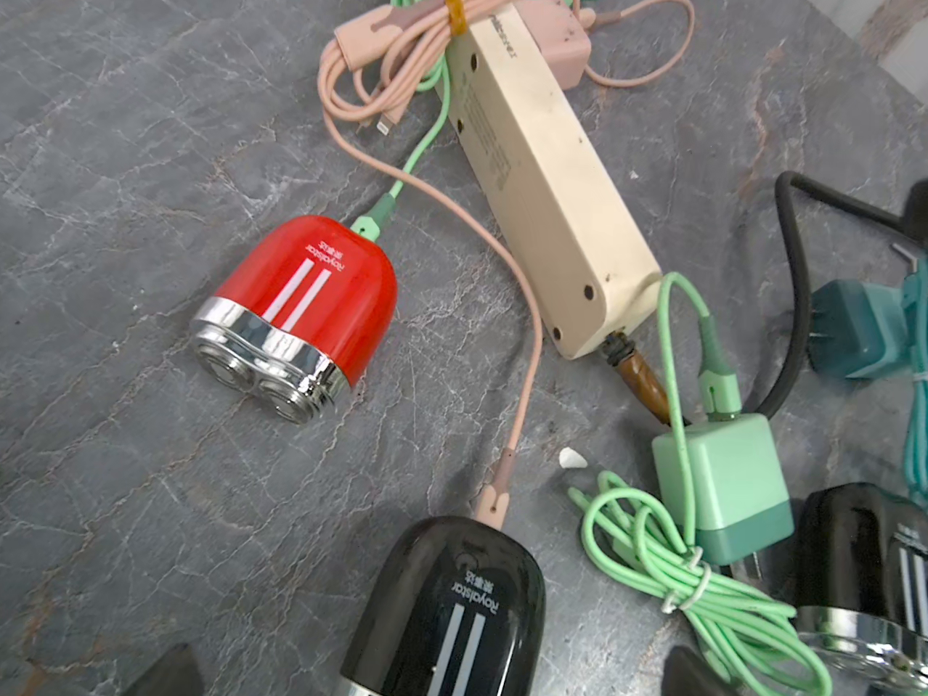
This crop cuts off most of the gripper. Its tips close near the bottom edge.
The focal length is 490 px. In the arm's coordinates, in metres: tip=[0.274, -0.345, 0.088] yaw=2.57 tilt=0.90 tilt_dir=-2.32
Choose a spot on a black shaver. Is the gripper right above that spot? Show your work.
Black shaver: pixel (444, 632)
Where the gripper would land: (405, 661)
Gap right in the image ≈ 0.011 m
Gap up in the image ≈ 0.006 m
Image right, in the arm's axes = (cos(yaw), sin(yaw)) = (cos(2.57), sin(2.57)) = (-0.841, 0.541)
Image up, in the arm's axes = (-sin(yaw), cos(yaw)) = (-0.541, -0.841)
Move = gap right × image right + gap up × image up = 0.011 × (-0.841, 0.541) + 0.006 × (-0.541, -0.841) = (-0.012, 0.001) m
Goal = tip + move = (0.274, -0.345) + (-0.012, 0.001) = (0.262, -0.344) m
Distance to move = √((-0.012)² + 0.001²) = 0.012 m
Lined up (within 0.02 m)? 0.012 < 0.02, so yes
